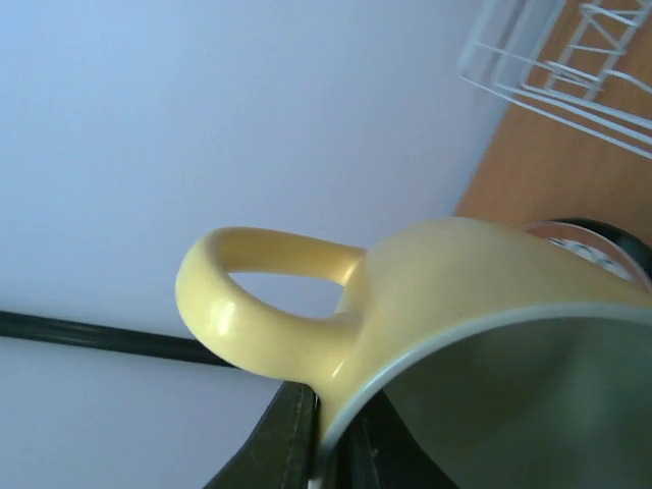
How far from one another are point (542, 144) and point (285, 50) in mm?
310

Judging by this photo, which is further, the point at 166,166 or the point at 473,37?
the point at 166,166

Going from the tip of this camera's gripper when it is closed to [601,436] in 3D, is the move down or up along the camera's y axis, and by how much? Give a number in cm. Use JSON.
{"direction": "down", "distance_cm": 2.0}

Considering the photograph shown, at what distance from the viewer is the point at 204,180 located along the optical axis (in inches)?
21.03

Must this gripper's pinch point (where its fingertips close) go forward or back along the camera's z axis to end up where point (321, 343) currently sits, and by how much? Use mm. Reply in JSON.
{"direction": "back", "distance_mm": 23}

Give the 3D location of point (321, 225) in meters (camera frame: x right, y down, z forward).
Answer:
(-0.002, -0.030, 0.589)

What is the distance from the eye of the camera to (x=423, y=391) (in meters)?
0.127

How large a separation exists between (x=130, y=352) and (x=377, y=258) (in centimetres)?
65.8

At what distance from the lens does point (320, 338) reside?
0.239 feet

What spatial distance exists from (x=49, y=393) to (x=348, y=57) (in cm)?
61.2

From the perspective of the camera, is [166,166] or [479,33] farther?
[166,166]

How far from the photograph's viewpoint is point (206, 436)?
583 millimetres

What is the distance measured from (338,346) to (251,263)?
0.127ft

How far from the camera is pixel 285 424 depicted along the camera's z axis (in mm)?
65

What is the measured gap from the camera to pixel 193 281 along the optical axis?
77 mm

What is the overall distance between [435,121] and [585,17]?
18.3 centimetres

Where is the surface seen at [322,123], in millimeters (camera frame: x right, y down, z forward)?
(0, -155, 507)

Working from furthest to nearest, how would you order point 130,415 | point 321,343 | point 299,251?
point 130,415 → point 299,251 → point 321,343

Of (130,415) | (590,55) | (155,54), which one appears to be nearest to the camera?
(590,55)

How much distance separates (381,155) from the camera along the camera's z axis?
1.765 ft

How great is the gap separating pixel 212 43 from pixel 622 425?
48.4cm

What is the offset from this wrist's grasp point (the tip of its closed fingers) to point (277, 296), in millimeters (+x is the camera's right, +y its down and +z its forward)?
(-75, 48, 554)

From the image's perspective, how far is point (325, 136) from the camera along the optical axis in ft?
1.693

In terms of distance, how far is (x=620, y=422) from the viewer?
0.109 m

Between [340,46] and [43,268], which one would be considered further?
[43,268]

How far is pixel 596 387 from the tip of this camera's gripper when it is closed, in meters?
0.081

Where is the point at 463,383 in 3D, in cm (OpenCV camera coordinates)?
(4.6, 4.5, 12.9)
